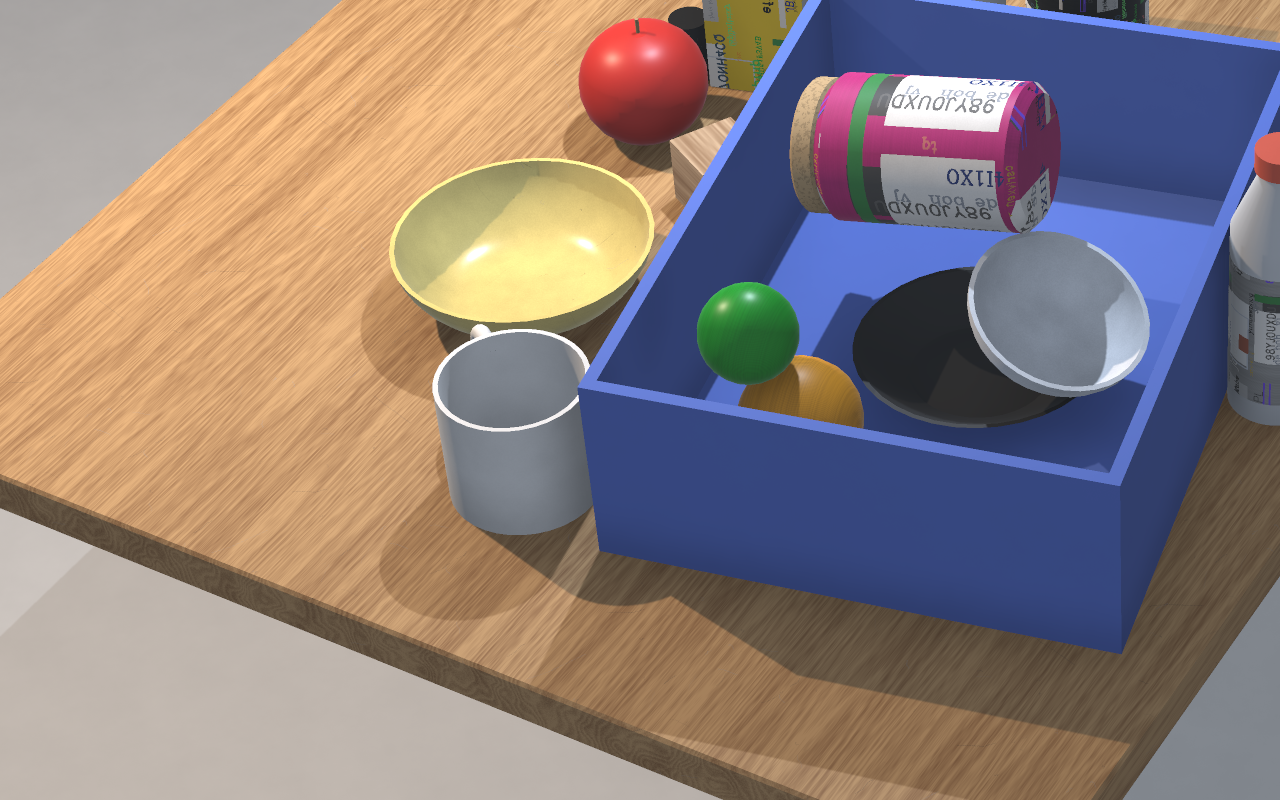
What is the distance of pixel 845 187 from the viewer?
6.752ft

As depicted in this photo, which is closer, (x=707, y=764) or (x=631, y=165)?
(x=707, y=764)

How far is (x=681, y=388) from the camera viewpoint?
6.812 ft

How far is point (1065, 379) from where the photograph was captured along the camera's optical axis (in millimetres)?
2048

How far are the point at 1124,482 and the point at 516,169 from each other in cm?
53.5

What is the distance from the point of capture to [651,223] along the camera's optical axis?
2170 millimetres

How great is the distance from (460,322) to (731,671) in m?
0.309

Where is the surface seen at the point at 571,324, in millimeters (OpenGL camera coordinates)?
(-40, 44, -2127)

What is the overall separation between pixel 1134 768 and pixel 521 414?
1.407 ft

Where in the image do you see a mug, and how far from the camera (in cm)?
(514, 461), 199.7 cm

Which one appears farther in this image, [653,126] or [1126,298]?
[653,126]

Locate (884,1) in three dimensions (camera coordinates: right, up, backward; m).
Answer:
(0.149, 0.243, -2.198)

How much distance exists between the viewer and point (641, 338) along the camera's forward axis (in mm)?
1998

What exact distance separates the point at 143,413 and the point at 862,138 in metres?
0.460

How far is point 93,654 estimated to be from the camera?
2.983m

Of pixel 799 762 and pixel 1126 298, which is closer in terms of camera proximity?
pixel 799 762

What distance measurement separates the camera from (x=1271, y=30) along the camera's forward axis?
233.7 centimetres

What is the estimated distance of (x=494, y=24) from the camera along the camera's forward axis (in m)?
2.424

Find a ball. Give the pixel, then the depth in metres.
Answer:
[748, 333], 1.962 metres
